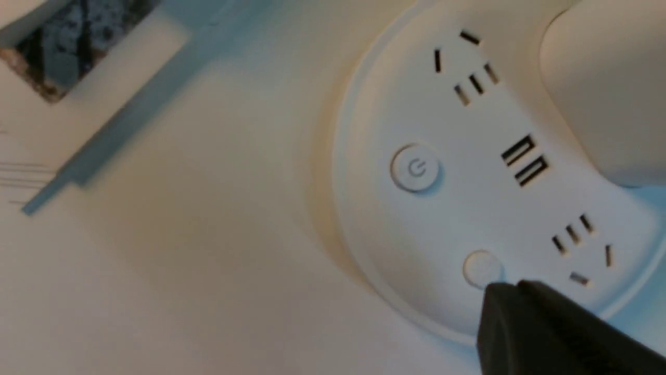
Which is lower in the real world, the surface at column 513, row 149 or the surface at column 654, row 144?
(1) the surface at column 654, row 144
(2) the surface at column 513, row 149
2
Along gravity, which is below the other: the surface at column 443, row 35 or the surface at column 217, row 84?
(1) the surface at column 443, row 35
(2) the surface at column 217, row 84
2
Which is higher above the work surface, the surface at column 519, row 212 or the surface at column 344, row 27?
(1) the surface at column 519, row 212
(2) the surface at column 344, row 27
1
